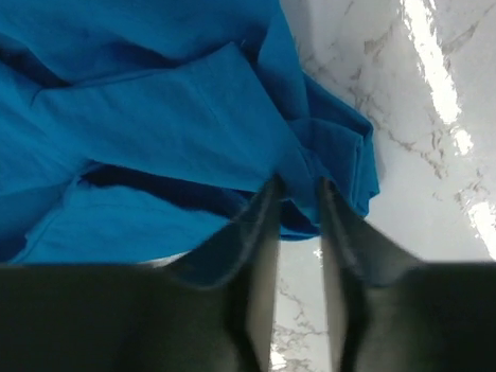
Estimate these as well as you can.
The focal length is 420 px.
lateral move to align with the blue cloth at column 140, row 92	left: 0.06 m
